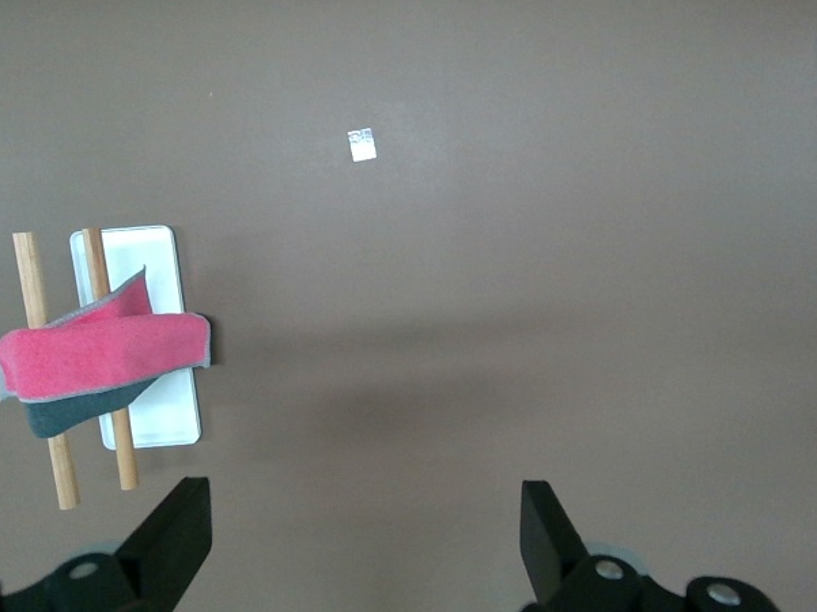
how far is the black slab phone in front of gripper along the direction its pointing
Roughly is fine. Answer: I can't find the black slab phone in this picture.
Point to the small white tag. Answer: <362, 146>
The cloth at <99, 362> within 50 cm of the fingers' ends? Answer: yes
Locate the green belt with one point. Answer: The camera can't see the green belt from here.
